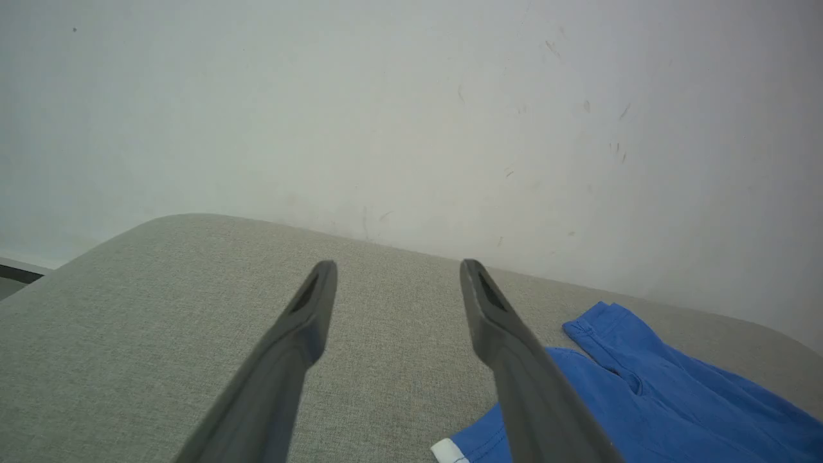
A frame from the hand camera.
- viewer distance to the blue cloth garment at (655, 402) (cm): 25.1
